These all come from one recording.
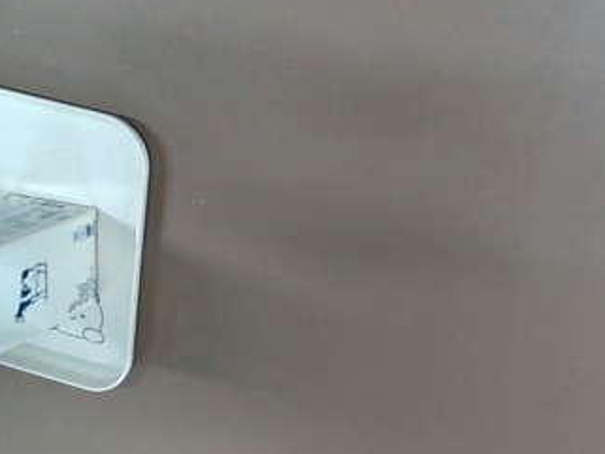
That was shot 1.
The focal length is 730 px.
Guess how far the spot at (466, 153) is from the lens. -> Approx. 46.5 cm
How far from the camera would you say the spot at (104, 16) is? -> Approx. 53.0 cm
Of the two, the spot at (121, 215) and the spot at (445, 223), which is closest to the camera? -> The spot at (445, 223)
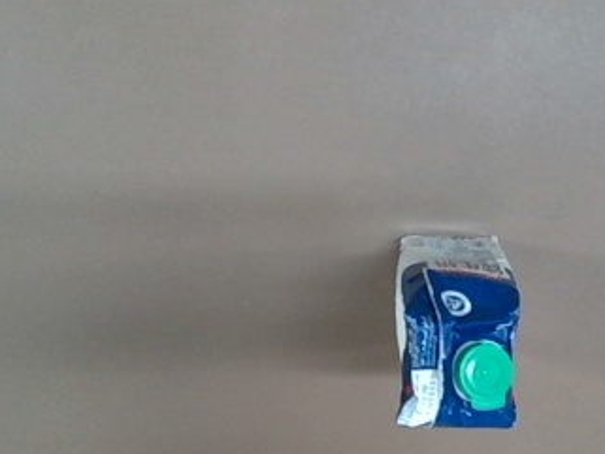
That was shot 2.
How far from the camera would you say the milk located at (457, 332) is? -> Approx. 37.8 cm
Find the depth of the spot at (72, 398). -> Approx. 62.7 cm
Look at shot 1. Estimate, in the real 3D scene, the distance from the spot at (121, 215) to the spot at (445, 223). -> Approx. 23.7 cm
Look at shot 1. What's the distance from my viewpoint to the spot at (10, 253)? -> Approx. 48.7 cm
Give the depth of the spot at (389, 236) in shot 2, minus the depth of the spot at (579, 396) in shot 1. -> 9.1 cm
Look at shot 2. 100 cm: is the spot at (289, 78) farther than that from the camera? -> No
